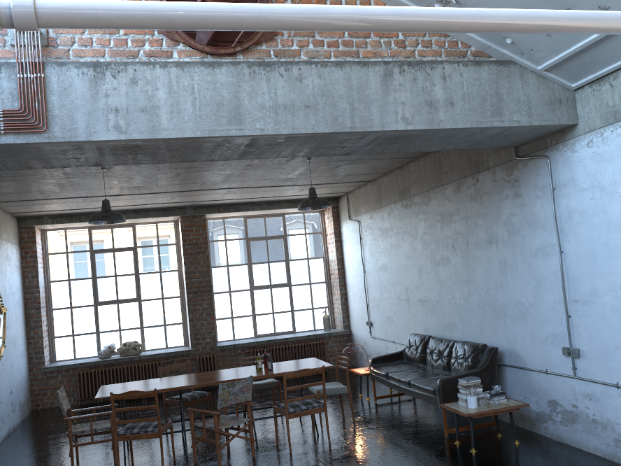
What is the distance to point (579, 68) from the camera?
6.00 metres

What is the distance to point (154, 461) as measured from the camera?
7822 millimetres

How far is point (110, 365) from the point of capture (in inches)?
506

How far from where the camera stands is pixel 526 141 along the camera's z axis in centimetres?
706

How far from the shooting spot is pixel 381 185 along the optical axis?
11687 millimetres

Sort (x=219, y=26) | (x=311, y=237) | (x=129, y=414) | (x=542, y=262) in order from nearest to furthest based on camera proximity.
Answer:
(x=219, y=26)
(x=542, y=262)
(x=129, y=414)
(x=311, y=237)

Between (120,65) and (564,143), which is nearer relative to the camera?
(120,65)

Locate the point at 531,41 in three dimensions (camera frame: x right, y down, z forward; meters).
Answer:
(2.08, -1.80, 5.85)

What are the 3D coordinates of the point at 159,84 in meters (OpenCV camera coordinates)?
(-1.29, -1.27, 5.31)

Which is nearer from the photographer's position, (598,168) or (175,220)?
(598,168)

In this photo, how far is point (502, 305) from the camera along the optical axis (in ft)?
26.1

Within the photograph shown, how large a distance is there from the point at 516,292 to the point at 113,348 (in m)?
8.88

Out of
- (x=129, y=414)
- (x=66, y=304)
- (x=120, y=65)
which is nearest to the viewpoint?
(x=120, y=65)

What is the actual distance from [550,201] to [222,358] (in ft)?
28.1

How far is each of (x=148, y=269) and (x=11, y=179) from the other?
5.48 m

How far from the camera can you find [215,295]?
563 inches

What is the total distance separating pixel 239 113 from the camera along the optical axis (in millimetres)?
5463

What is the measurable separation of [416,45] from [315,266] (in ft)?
30.5

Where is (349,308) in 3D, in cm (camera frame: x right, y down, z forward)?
(89, 173, 1415)

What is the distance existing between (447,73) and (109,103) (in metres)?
3.15

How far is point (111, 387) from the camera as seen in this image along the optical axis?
330 inches

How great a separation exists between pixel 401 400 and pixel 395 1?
6.40m

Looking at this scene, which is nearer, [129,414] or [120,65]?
[120,65]
